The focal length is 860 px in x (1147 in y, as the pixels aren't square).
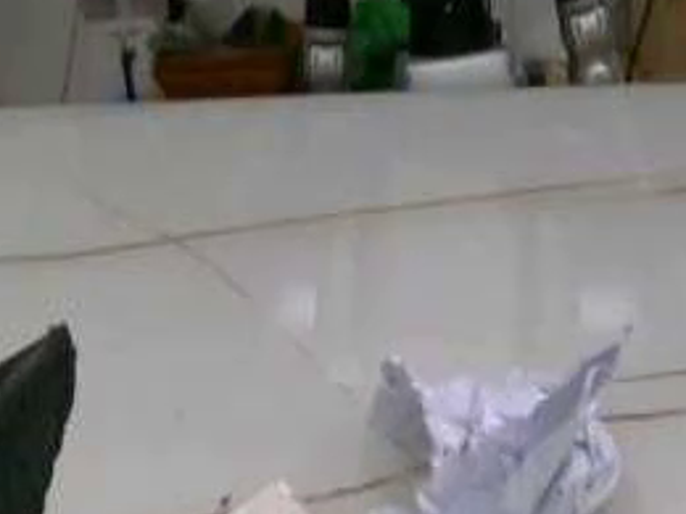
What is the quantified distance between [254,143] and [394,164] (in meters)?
0.151

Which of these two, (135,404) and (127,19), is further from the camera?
(127,19)

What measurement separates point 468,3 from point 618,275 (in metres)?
0.466

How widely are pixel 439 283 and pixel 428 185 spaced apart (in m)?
0.144

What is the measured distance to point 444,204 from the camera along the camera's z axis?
0.680 metres

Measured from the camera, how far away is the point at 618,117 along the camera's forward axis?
0.796m

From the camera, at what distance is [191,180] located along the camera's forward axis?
76.9cm

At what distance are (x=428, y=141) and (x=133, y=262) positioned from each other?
289 millimetres

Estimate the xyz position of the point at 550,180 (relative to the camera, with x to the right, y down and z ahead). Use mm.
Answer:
(169, -47, 700)

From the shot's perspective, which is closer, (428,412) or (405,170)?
(428,412)

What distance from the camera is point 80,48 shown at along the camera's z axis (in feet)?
8.885

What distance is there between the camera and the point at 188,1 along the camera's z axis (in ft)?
7.759

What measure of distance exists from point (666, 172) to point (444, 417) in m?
0.378

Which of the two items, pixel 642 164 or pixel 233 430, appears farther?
pixel 642 164

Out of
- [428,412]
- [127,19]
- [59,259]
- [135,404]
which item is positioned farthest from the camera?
[127,19]

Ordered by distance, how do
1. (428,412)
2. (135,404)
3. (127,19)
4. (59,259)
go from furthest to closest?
(127,19)
(59,259)
(135,404)
(428,412)

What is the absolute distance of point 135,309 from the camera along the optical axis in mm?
586

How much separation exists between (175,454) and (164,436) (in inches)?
0.72

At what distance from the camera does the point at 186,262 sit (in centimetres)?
63.9

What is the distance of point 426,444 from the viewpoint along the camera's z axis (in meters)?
0.396

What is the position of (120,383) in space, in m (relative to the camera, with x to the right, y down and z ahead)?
(-0.136, 0.057, 0.514)

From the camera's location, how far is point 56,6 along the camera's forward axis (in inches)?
105.95

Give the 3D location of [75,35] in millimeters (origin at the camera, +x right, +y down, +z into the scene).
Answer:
(-840, -519, 2707)
